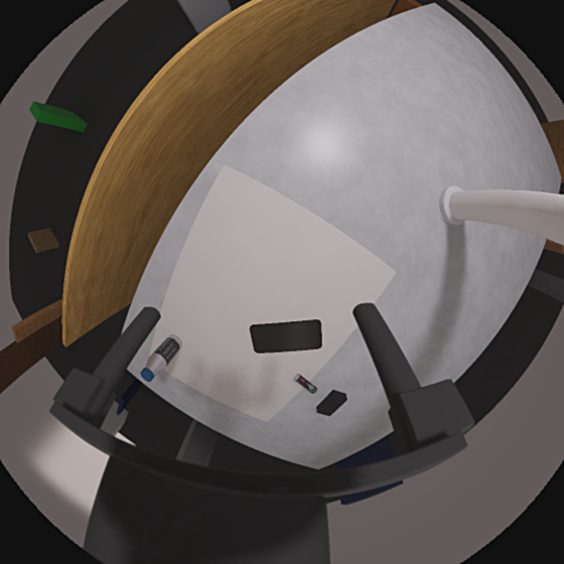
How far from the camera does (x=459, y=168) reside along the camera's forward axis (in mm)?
311

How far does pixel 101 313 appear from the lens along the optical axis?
1.815 feet

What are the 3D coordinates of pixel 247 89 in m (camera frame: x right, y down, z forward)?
(-0.100, -0.557, 0.409)

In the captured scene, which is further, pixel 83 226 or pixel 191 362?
pixel 191 362

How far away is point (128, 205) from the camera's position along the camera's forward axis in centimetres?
40.0

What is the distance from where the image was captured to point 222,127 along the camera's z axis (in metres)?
0.49

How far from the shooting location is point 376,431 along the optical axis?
565 millimetres

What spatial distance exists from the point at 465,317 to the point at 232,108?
2.973 ft

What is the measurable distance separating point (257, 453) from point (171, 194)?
2796 mm

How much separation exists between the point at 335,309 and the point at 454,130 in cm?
54.9

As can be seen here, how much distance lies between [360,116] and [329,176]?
0.523ft

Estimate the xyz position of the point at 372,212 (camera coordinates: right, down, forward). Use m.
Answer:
(0.177, -0.137, 0.364)

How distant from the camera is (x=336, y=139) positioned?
32.5cm

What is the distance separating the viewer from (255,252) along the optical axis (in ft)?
1.31

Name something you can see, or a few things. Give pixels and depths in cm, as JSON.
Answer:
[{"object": "bottle", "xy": [161, 358], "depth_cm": 38.4}, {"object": "battery", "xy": [305, 384], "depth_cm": 46.8}, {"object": "phone", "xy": [286, 336], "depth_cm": 44.2}, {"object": "block", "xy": [331, 403], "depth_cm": 48.1}]

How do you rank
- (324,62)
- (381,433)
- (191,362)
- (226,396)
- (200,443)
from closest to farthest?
1. (324,62)
2. (191,362)
3. (226,396)
4. (381,433)
5. (200,443)

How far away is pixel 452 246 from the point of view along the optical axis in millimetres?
369

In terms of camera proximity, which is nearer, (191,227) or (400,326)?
(191,227)
